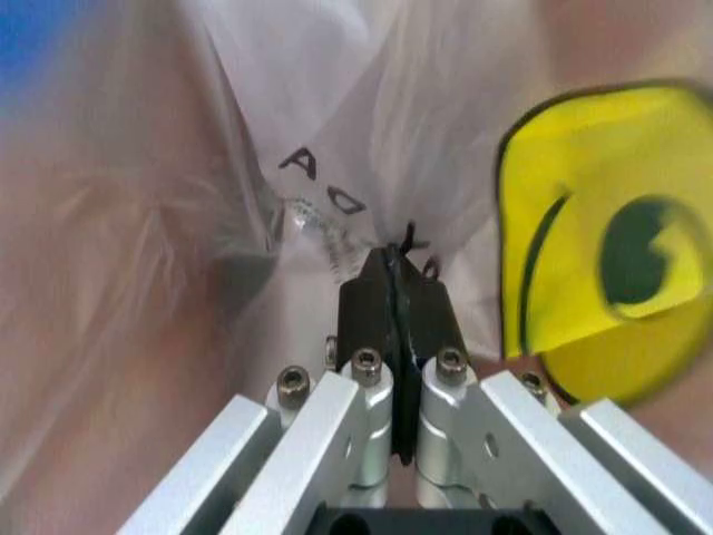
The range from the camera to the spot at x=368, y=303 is 0.110 meters.
